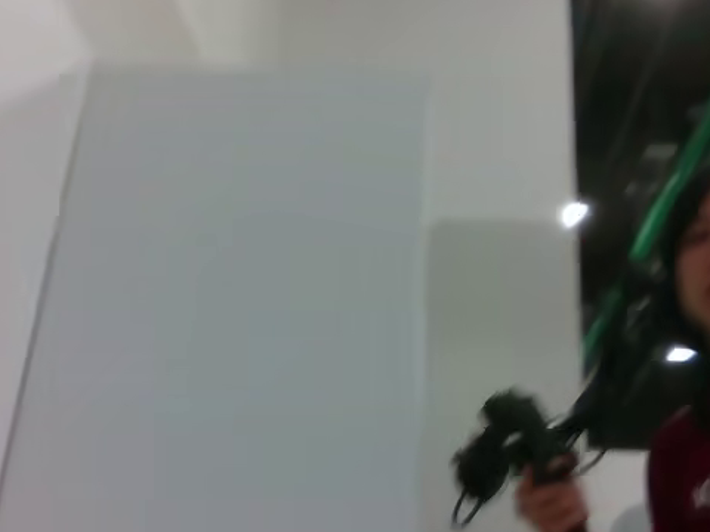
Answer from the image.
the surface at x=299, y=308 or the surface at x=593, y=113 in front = surface at x=299, y=308
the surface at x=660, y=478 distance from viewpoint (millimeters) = 1225
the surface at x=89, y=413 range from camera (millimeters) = 868
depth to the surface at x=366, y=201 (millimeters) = 968
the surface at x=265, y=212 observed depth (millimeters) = 960
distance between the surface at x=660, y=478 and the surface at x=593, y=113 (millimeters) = 3322
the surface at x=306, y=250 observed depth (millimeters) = 942
